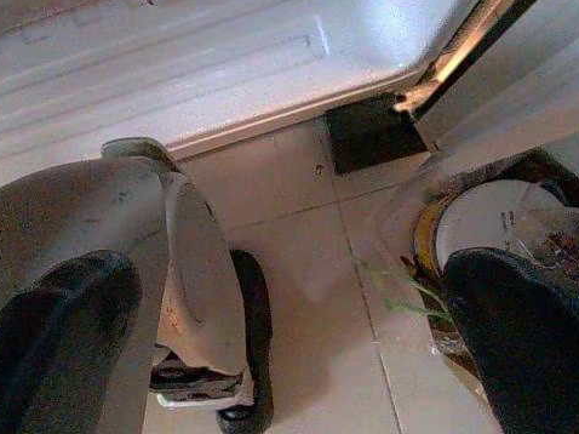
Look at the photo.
- the spot at (x=245, y=109)–the pale tiled floor near (x=348, y=295) distance (centimeters): 25
- the spot at (x=326, y=268)–the spot at (x=116, y=354) distance (centimeters): 48
- the spot at (x=481, y=354)–the spot at (x=339, y=247) distance (centimeters): 47
- the spot at (x=0, y=90)–the spot at (x=178, y=41) distance (centimeters): 17
- additional distance the pale tiled floor near (x=348, y=295) beyond the spot at (x=0, y=90) (centimeters): 13
- foreground pick, the spot at (x=339, y=247) vs the spot at (x=245, y=109): spot at (x=245, y=109)
- more distant of the spot at (x=178, y=41) / the spot at (x=481, y=354): spot at (x=178, y=41)
- the spot at (x=326, y=268) depth from viewpoint (centimeters): 57
